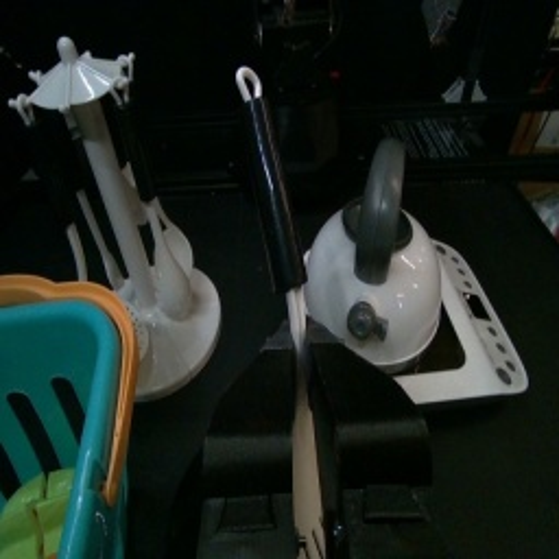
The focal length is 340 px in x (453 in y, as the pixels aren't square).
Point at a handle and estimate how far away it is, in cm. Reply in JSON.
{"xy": [376, 228], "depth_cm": 23.2}
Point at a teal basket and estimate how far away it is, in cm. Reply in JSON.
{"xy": [60, 359], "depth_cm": 21.0}
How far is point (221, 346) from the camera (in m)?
0.347
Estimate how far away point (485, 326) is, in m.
0.312
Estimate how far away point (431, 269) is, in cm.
27.4
